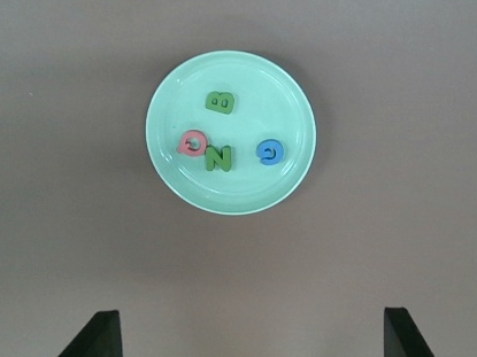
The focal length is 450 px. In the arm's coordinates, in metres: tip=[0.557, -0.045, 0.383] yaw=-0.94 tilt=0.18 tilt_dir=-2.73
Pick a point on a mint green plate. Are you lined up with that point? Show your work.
Mint green plate: pixel (270, 106)
Going straight down, the gripper lands at: (281, 112)
Gap right in the image ≈ -0.013 m
Gap up in the image ≈ 0.008 m
Image right, in the arm's axes = (cos(yaw), sin(yaw)) = (cos(-0.94), sin(-0.94)) = (0.590, -0.808)
Image up, in the arm's axes = (-sin(yaw), cos(yaw)) = (0.808, 0.590)
Move = gap right * image right + gap up * image up = -0.013 * (0.590, -0.808) + 0.008 * (0.808, 0.590) = (-0.001, 0.015) m
New position = tip + move = (0.557, -0.045) + (-0.001, 0.015) = (0.556, -0.030) m
Distance to move = sqrt((-0.001)^2 + 0.015^2) = 0.015 m
Lined up (within 0.02 m)? 0.015 < 0.02, so yes
